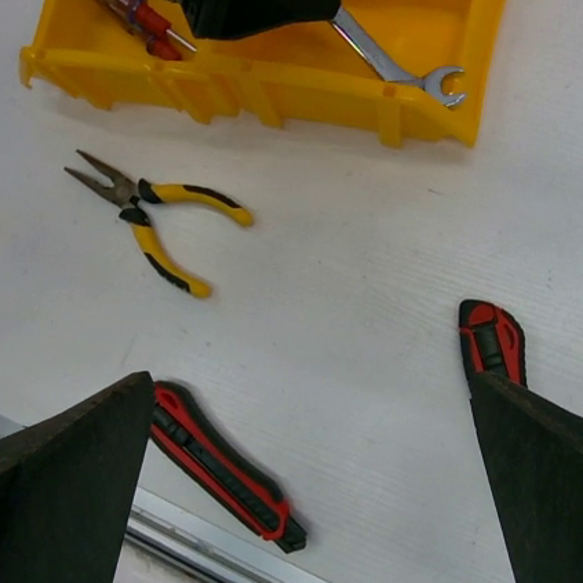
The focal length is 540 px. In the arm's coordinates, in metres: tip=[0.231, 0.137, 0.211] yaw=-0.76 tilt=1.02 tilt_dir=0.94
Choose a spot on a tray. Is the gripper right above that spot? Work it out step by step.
Tray: at (283, 91)
Where the gripper would land: (381, 389)
Error right in the picture ≈ -0.050 m
Error up in the picture ≈ 0.184 m
Picture right, in the arm's axes = (cos(yaw), sin(yaw)) = (cos(-0.76), sin(-0.76)) = (0.725, -0.689)
Picture up, in the arm's axes = (-sin(yaw), cos(yaw)) = (0.689, 0.725)
Move = error right × picture right + error up × picture up = -0.050 × (0.725, -0.689) + 0.184 × (0.689, 0.725) = (0.091, 0.168) m
New position = tip + move = (0.231, 0.137) + (0.091, 0.168) = (0.322, 0.305) m
Length of the move = √(0.091² + 0.168²) = 0.191 m
Lined up (within 0.02 m)? 0.191 ≥ 0.02, so no
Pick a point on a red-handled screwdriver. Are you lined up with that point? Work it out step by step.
Red-handled screwdriver: at (133, 8)
Where the gripper would land: (381, 389)
Error right in the picture ≈ -0.169 m
Error up in the picture ≈ 0.278 m
Picture right, in the arm's axes = (cos(yaw), sin(yaw)) = (cos(-0.76), sin(-0.76)) = (0.725, -0.689)
Picture up, in the arm's axes = (-sin(yaw), cos(yaw)) = (0.689, 0.725)
Move = error right × picture right + error up × picture up = -0.169 × (0.725, -0.689) + 0.278 × (0.689, 0.725) = (0.069, 0.318) m
New position = tip + move = (0.231, 0.137) + (0.069, 0.318) = (0.300, 0.455) m
Length of the move = √(0.069² + 0.318²) = 0.325 m
Lined up (within 0.02 m)? 0.325 ≥ 0.02, so no
